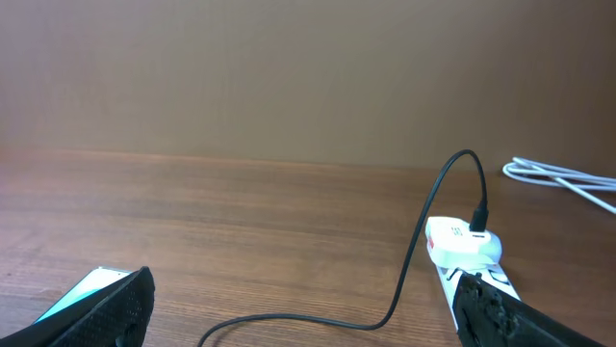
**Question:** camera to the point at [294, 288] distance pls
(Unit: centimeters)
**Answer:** 34.0

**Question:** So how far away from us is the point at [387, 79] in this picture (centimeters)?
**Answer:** 56.5

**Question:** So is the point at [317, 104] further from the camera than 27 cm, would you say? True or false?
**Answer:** True

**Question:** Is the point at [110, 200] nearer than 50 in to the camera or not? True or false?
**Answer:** True

